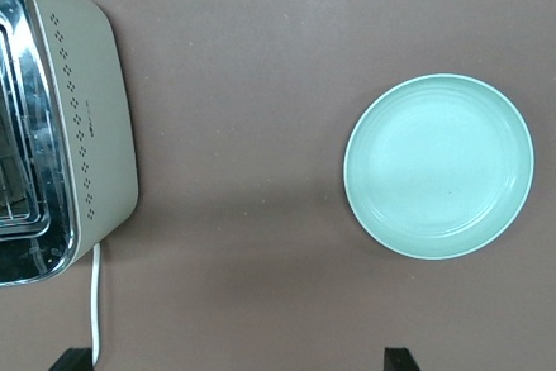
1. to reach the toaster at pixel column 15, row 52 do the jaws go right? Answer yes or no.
No.
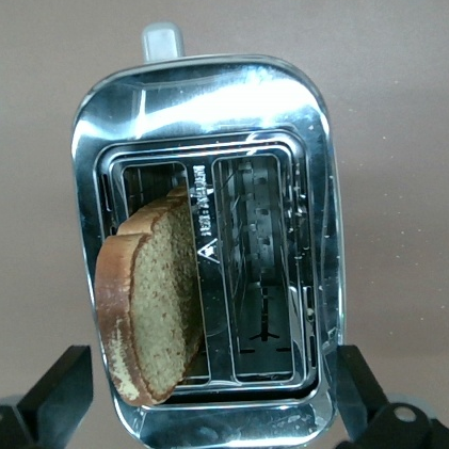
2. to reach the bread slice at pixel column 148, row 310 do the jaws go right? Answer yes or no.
No.
